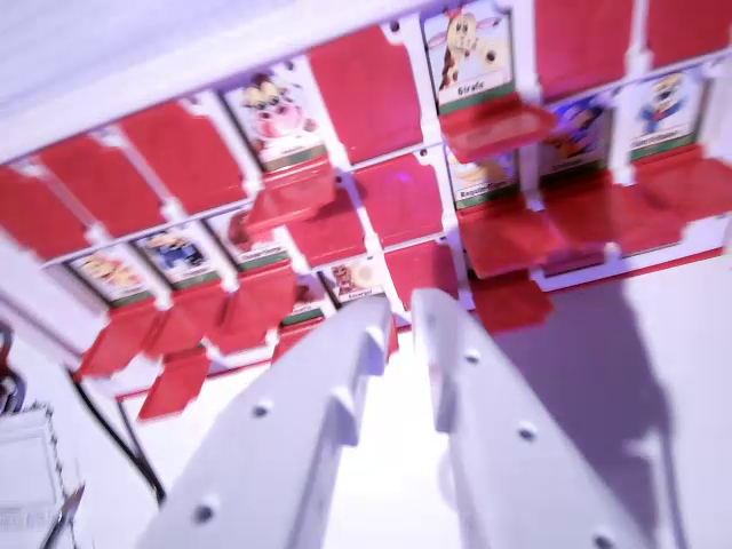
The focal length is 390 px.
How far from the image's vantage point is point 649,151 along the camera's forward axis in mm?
141

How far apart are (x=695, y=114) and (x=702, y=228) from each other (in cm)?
5.5

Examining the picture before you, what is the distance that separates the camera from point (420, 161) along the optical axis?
13.6cm

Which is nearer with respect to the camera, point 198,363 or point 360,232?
point 360,232

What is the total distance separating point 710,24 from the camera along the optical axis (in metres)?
0.111

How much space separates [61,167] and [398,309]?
137 mm

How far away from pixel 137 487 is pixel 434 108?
249 millimetres

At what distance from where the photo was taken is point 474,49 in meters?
0.115

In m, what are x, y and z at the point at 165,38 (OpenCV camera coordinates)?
(-0.055, -0.060, 0.107)

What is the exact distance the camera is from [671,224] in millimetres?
121

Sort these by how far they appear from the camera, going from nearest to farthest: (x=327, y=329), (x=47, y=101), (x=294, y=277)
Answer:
(x=327, y=329) < (x=47, y=101) < (x=294, y=277)

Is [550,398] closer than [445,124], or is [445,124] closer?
[445,124]

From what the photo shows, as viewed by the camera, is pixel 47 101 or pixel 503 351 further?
pixel 503 351

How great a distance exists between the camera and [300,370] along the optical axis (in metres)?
0.073

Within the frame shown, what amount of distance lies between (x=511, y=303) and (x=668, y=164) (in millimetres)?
74

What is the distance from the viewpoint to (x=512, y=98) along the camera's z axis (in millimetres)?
125

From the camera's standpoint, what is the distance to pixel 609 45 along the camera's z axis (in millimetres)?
114

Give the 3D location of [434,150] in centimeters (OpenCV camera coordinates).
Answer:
(2.3, -3.7, 13.4)

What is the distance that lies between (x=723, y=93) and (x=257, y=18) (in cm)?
14.6

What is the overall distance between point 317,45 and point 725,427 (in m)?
0.227

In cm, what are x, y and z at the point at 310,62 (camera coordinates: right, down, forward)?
(-1.6, -5.6, 11.3)

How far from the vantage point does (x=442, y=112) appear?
0.422 feet

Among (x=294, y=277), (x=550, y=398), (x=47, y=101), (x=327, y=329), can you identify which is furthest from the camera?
(x=550, y=398)
